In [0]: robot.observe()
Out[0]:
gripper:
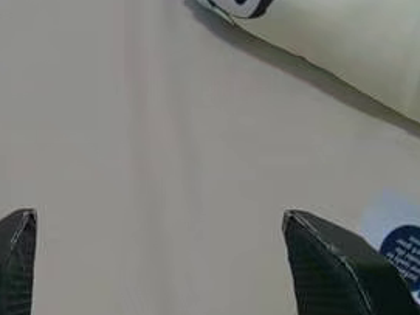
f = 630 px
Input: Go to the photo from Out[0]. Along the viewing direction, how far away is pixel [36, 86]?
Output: roughly 20.1 in
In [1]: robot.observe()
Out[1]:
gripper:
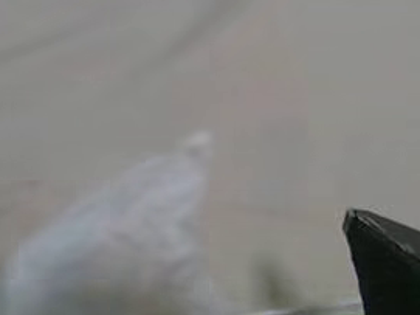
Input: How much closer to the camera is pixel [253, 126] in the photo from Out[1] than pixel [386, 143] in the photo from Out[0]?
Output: 10.9 in
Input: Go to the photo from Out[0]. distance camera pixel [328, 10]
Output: roughly 18.5 in
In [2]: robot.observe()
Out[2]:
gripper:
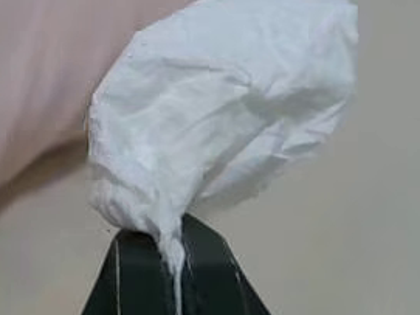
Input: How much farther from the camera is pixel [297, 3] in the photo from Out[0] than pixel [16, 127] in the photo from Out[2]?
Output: 6.1 in
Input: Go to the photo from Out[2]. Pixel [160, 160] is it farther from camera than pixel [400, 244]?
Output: no
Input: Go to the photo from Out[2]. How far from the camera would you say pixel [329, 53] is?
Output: roughly 4.8 in
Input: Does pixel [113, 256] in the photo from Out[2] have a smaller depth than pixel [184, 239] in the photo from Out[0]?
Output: yes
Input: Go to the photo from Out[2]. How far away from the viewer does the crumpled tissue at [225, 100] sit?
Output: roughly 4.5 in
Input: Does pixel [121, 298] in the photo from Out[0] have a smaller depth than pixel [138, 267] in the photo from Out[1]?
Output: no
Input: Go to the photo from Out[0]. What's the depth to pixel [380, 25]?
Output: roughly 18.0 in
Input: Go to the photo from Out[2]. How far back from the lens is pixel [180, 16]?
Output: roughly 4.9 in
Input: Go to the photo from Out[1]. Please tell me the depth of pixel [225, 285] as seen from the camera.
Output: roughly 7.1 in
